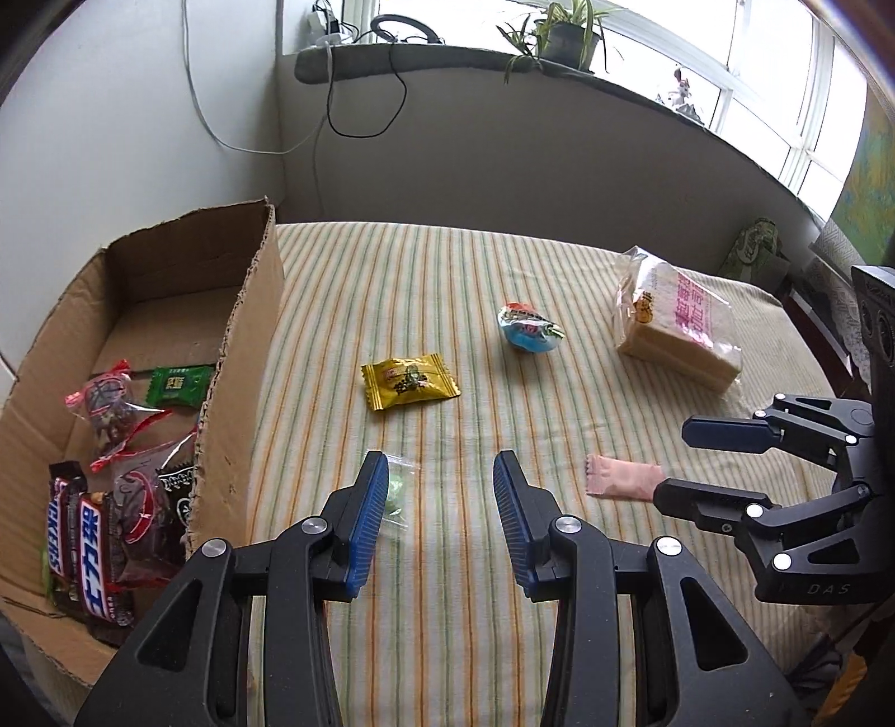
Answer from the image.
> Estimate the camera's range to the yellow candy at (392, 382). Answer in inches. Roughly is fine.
roughly 7in
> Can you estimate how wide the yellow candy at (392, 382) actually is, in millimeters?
roughly 22mm
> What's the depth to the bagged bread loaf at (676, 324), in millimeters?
roughly 188mm
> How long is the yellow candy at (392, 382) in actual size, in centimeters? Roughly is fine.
roughly 5cm
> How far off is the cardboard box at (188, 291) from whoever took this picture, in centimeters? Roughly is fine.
roughly 20cm
